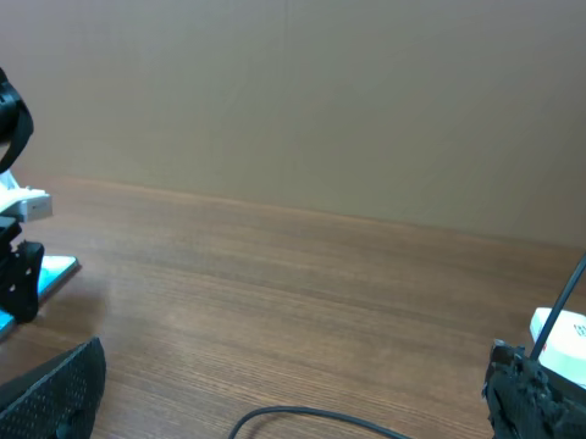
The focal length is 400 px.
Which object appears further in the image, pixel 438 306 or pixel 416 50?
pixel 416 50

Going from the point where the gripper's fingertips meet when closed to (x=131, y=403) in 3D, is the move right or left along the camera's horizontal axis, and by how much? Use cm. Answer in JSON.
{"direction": "left", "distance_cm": 12.5}

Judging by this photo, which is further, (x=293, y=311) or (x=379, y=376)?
(x=293, y=311)

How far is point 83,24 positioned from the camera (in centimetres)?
63.3

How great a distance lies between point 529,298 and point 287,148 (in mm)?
384

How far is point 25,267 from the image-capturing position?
356 millimetres

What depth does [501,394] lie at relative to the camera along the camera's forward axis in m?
0.09

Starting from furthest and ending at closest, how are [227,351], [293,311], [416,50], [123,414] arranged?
[416,50] > [293,311] > [227,351] > [123,414]

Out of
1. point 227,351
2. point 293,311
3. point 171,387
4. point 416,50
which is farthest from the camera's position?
point 416,50

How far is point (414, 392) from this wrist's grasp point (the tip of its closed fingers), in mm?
268

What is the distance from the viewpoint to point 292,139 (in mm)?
612

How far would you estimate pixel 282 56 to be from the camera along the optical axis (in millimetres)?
565

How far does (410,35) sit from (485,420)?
0.44 meters

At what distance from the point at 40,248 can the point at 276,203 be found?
365mm

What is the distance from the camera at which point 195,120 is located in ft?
2.12

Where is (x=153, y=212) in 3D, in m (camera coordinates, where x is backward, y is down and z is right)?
(-0.626, -0.011, -0.220)

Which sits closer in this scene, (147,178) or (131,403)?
(131,403)

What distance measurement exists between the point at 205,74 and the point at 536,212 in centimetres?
52.8

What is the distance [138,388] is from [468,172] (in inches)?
19.18

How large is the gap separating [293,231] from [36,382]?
510 millimetres

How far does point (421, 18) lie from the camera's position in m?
0.50

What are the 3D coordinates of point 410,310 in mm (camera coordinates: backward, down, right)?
(-417, 96, 125)

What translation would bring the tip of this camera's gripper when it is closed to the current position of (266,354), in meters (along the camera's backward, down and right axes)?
(-0.260, 0.086, -0.024)

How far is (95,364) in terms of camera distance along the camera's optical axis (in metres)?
0.09

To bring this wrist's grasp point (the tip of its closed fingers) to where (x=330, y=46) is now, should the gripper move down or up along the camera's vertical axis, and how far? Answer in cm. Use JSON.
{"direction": "up", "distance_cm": 27.2}

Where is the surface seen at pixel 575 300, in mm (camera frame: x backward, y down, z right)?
(-439, 91, 319)

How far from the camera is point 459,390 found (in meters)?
0.32
